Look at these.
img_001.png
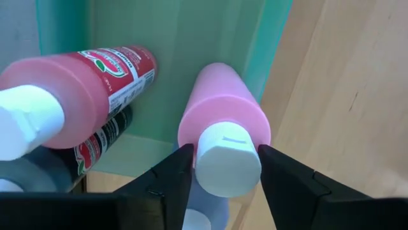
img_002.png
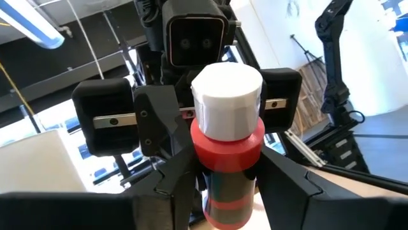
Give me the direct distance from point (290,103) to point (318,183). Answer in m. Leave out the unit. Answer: 0.149
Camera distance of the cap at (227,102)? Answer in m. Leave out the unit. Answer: 0.074
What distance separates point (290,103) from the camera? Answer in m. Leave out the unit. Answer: 0.202
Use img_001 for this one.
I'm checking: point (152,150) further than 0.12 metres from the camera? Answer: yep
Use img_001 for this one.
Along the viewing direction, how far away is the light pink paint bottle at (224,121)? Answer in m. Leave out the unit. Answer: 0.107
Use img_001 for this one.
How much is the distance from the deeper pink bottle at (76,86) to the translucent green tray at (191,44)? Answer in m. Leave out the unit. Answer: 0.144
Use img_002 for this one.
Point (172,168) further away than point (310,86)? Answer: nope
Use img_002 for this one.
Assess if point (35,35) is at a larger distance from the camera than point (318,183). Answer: yep
